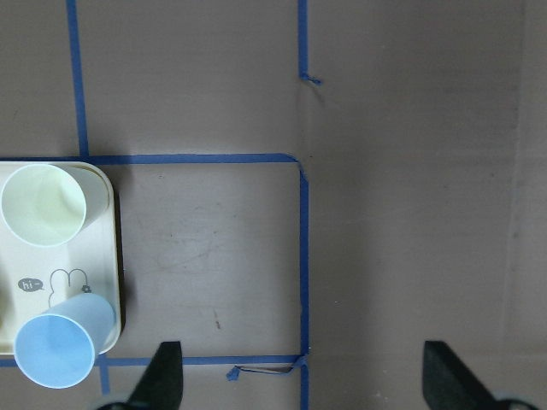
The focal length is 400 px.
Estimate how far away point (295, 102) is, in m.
0.43
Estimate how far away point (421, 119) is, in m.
0.44
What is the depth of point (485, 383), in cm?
48.9
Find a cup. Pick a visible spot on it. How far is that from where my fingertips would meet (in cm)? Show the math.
Where the fingertips would meet: at (306, 348), depth ≈ 16.0 cm
Cup: at (57, 346), depth ≈ 42.8 cm
Forward = object depth - fingertip depth = 42.8 - 16.0 = 26.8 cm
Right of the fingertips ≈ -24.8 cm
Down from the fingertips ≈ 9.4 cm
Total distance = √(forward² + right² + down²) = √(26.8² + (-24.8)² + 9.4²) = 37.7 cm
